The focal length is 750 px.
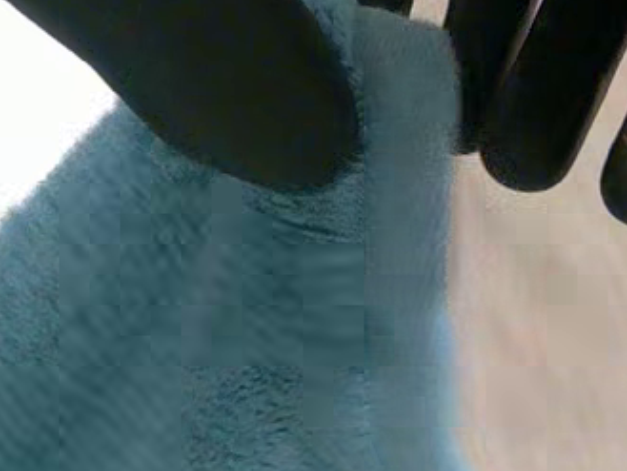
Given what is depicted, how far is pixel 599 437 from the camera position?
1.757 feet

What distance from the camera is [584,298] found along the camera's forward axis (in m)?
0.526

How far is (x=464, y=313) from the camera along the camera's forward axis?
1.840 feet

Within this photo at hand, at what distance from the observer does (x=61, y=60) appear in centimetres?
56.4

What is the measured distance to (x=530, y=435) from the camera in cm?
55.4

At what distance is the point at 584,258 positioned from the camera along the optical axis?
1.711ft
